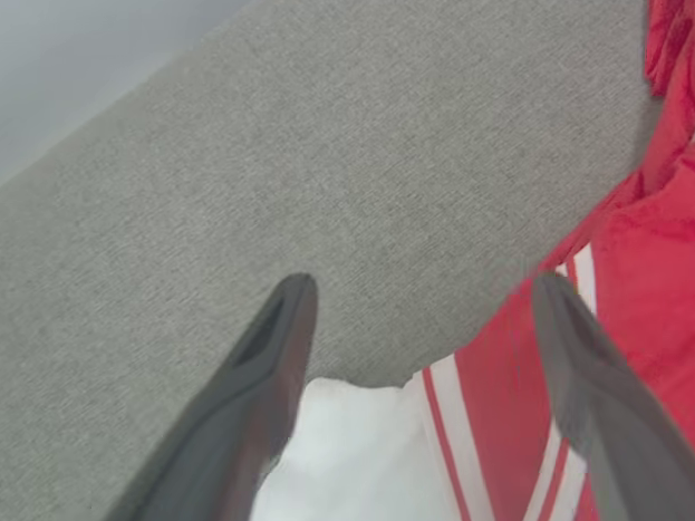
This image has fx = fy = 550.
Query: Check which of pixel (x=407, y=280) and pixel (x=645, y=498) is farther from the camera.
Result: Pixel (x=407, y=280).
Query: Is pixel (x=181, y=192) further away from the camera than pixel (x=547, y=512)? Return a boolean.
Result: True
Query: Determine whether pixel (x=170, y=318) is positioned at a distance of less than 0.2 metres from the camera. Return a boolean.
Result: False
Query: Can you tell me which is farther away, pixel (x=532, y=193) or pixel (x=25, y=386)?
Result: Pixel (x=25, y=386).
